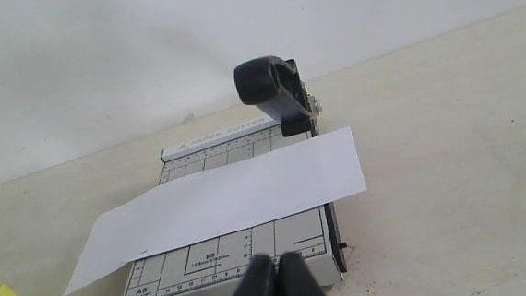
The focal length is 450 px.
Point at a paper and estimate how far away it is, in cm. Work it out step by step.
Location: (198, 207)
Edge pixels: (83, 250), (356, 154)
Size in pixels = √((356 − 83)² + (250 − 154)²) = 289 px
Real size ≈ 28.0 cm
Distance from the camera = focal length × real size / size in pixels = 450 × 28.0 / 289 = 43.6 cm
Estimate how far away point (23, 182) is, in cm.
71.3
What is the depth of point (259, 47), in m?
0.602
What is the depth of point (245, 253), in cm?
35.9
